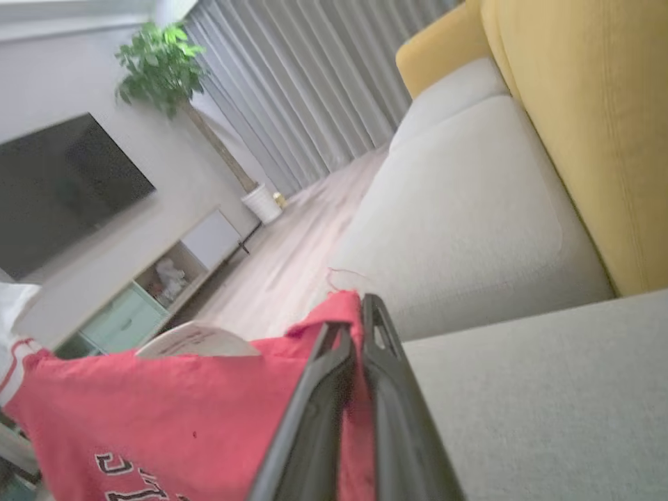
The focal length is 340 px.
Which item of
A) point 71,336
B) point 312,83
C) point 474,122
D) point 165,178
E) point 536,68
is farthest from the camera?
point 312,83

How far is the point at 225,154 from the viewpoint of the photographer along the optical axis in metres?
3.555

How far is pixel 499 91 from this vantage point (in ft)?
4.565

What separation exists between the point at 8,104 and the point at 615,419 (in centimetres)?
343.1

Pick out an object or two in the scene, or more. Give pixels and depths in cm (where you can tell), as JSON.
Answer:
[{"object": "white label", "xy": [198, 342]}, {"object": "wall television", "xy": [26, 194], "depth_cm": 224.8}, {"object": "garment", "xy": [172, 410], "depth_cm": 16.3}]

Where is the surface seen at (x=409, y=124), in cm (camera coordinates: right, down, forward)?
(38.9, -64.5, 178.8)

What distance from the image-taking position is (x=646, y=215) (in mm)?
352

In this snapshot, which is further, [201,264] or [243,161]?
[243,161]

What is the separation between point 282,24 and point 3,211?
9.148ft

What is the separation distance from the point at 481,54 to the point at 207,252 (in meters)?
2.435

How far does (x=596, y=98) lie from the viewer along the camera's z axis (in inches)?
12.96

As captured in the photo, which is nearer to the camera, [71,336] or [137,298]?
[71,336]

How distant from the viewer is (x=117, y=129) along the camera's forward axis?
2.970m

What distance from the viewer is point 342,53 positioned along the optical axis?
11.250ft

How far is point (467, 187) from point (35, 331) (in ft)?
8.301

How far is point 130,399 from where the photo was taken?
0.575ft

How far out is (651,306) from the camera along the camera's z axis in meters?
0.302

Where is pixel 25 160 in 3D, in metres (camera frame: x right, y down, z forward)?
(-1.997, -0.583, 2.312)
